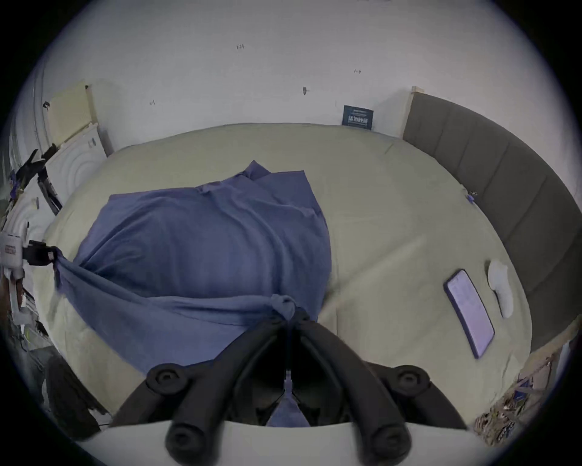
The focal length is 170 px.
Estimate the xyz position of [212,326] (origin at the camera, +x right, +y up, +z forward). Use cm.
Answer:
(-8.4, -9.9, 15.5)

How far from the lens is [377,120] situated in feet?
2.521

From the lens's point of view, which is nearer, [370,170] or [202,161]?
[370,170]

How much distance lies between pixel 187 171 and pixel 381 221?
503 mm

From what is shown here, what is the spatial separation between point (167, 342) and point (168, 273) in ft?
0.300

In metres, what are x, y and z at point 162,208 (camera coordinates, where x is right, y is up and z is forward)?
(-0.236, 0.046, 0.258)

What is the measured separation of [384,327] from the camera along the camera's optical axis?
177 mm

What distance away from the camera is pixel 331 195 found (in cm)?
33.7

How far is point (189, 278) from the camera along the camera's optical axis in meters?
0.191

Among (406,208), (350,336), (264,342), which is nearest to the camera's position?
(264,342)

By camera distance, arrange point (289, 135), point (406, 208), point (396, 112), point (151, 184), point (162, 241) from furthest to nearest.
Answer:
point (396, 112), point (289, 135), point (151, 184), point (406, 208), point (162, 241)

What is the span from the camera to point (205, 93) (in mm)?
675

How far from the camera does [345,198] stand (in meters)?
0.331

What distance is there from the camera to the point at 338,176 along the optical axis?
0.388 meters

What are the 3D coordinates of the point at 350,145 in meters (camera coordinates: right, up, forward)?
(0.214, 0.316, 0.548)

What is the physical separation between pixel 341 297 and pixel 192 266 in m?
0.198

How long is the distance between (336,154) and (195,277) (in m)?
0.488

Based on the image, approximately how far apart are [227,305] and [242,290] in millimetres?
29

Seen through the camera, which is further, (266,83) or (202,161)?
(266,83)

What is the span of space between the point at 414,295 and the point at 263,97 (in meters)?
1.020

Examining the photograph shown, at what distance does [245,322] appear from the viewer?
0.520 feet

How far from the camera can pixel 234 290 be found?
18.7cm

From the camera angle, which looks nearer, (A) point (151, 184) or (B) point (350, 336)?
(B) point (350, 336)
